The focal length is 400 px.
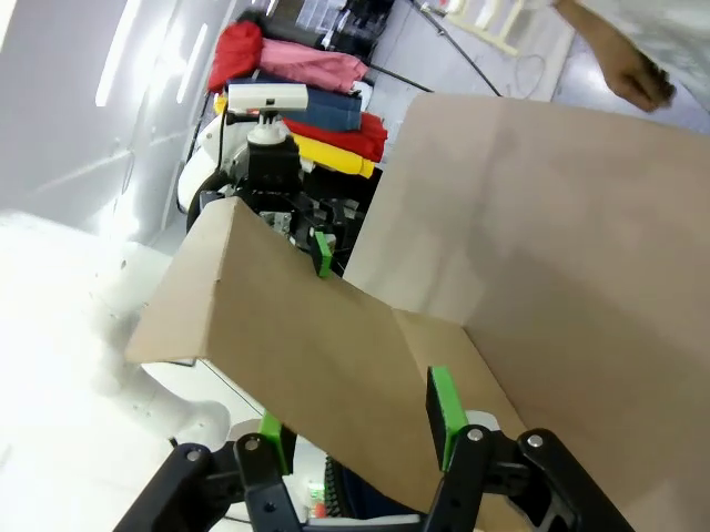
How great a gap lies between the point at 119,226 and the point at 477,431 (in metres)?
4.656

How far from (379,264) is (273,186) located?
343 millimetres

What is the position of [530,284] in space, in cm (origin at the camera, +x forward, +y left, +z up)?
(32.9, -15.2, -0.9)

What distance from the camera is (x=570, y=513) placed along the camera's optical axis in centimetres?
7.3

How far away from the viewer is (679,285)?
18.7 centimetres

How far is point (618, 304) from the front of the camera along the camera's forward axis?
0.763ft

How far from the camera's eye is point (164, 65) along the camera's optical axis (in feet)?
11.558

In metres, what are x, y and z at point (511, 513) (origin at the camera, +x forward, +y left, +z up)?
(0.195, -0.092, -0.141)

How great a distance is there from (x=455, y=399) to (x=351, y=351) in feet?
0.426

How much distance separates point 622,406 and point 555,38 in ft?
6.757

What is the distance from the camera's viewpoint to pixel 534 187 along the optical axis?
1.153 ft

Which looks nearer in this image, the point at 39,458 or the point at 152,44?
the point at 39,458

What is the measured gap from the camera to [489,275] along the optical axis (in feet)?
1.288

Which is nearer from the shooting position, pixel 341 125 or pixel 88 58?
pixel 341 125

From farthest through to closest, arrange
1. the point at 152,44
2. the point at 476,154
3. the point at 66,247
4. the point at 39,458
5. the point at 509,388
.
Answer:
the point at 152,44
the point at 66,247
the point at 39,458
the point at 476,154
the point at 509,388

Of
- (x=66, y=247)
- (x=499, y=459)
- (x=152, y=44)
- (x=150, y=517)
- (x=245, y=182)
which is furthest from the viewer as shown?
(x=152, y=44)

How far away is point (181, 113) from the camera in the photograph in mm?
4900

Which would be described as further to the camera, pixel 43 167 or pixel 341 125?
pixel 43 167

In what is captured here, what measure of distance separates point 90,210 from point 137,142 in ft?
3.409

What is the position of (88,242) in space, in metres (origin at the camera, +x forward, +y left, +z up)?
(1.735, 1.370, 0.164)

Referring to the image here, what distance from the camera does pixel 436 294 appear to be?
48.7 centimetres

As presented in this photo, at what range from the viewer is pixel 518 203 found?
1.219 ft

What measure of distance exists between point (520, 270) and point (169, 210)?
6299 mm
